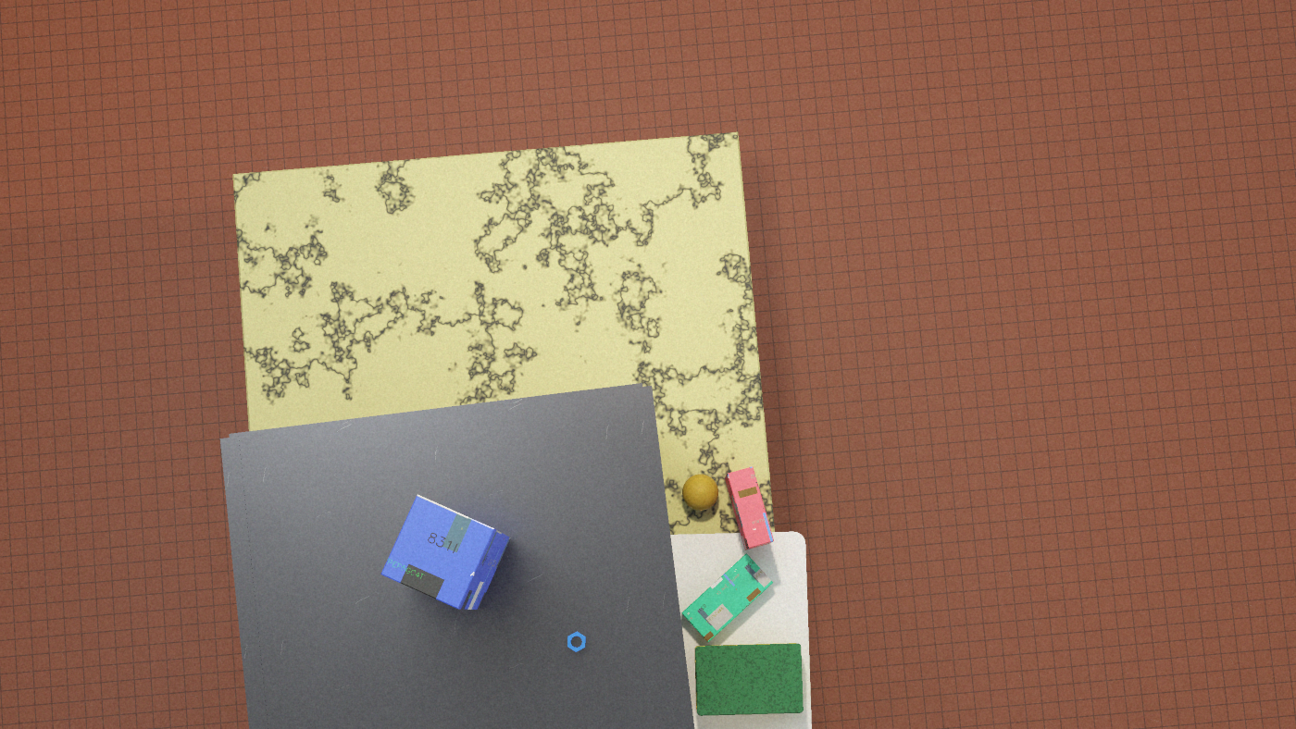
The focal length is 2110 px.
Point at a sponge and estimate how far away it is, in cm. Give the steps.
Location: (748, 679)
Endpoints: (747, 645), (749, 713)
Size in the image = √((749 − 747)² + (713 − 645)²) = 68 px
Physical size ≈ 7.3 cm
Distance from the camera = focal length × physical size / size in the image = 2110 × 7.3 / 68 = 226.5 cm
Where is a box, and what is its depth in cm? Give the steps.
Location: (727, 598)
Endpoints: (694, 627), (759, 568)
Size in the image = √((759 − 694)² + (627 − 568)²) = 88 px
Physical size ≈ 9.6 cm
Distance from the camera = focal length × physical size / size in the image = 2110 × 9.6 / 88 = 230.2 cm
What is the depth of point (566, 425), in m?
1.931
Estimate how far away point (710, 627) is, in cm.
229.1
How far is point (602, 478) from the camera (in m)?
1.926
